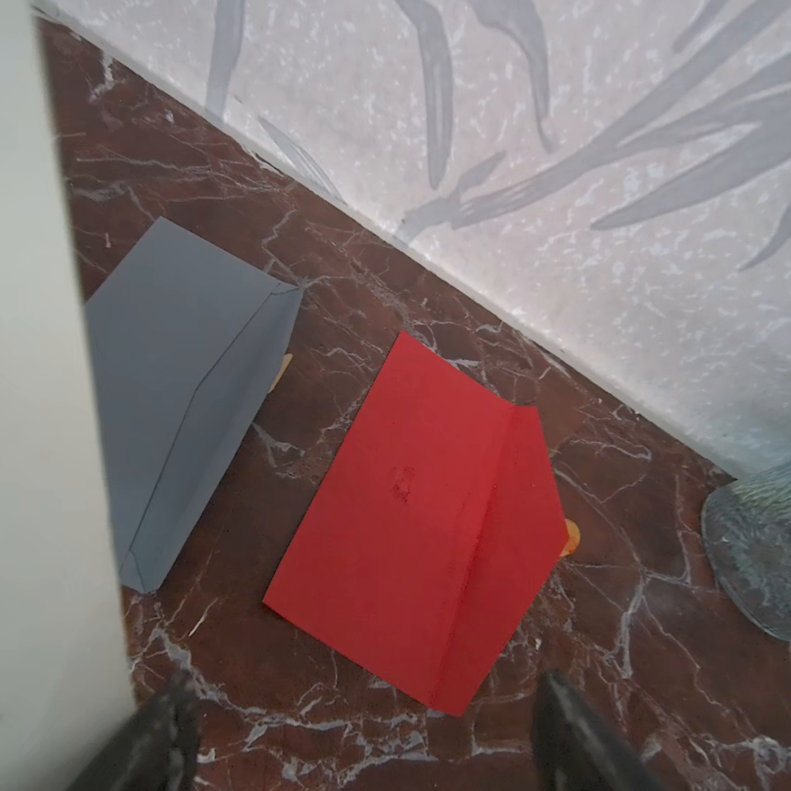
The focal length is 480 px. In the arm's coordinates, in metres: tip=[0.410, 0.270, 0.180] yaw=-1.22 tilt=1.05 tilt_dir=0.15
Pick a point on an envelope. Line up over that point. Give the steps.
Envelope: pixel (427, 543)
Spot straight below the gripper: (250, 715)
Offset right in the image ≈ 0.103 m
Offset up in the image ≈ 0.091 m
Image right, in the arm's axes = (cos(yaw), sin(yaw)) = (cos(-1.22), sin(-1.22)) = (0.344, -0.939)
Image up, in the arm's axes = (-sin(yaw), cos(yaw)) = (0.939, 0.344)
Move = offset right × image right + offset up × image up = 0.103 × (0.344, -0.939) + 0.091 × (0.939, 0.344) = (0.121, -0.065) m
New position = tip + move = (0.410, 0.270) + (0.121, -0.065) = (0.531, 0.205) m
Length of the move = √(0.121² + (-0.065)²) = 0.137 m
Lined up to begin with (within 0.02 m)? 0.137 ≥ 0.02, so no
